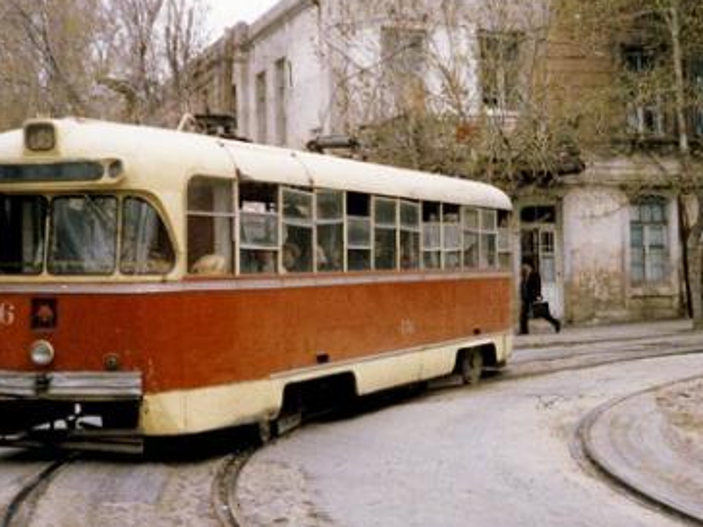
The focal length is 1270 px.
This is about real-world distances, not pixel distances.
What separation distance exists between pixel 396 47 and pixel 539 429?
18025 millimetres

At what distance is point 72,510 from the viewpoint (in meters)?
9.15

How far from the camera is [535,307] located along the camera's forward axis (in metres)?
27.6

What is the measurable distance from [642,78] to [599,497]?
1986 cm

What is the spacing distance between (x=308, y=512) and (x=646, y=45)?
24.3 meters

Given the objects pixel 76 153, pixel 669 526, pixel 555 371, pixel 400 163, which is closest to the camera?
pixel 669 526

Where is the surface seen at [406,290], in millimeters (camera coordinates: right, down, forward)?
(656, 321, 15126)

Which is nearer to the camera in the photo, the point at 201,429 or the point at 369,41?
the point at 201,429

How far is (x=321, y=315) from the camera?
13068 mm

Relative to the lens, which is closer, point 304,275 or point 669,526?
point 669,526

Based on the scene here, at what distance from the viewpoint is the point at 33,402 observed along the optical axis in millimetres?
11075

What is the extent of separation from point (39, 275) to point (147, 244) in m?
0.95

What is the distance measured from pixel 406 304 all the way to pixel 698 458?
4926 mm

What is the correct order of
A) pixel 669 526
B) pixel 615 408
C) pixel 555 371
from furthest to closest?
pixel 555 371 → pixel 615 408 → pixel 669 526

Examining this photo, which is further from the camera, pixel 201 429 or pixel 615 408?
pixel 615 408

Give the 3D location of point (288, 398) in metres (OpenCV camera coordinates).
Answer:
(-0.62, 1.36, 12.89)

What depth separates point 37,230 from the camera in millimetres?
11103

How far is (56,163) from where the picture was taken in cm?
1096

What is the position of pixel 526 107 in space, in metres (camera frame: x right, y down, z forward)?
(3.89, -3.49, 28.13)

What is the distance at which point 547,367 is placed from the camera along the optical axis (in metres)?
19.7

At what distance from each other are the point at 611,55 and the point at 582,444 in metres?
21.3

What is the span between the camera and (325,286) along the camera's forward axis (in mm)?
13131

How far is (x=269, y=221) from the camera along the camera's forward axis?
12.2m
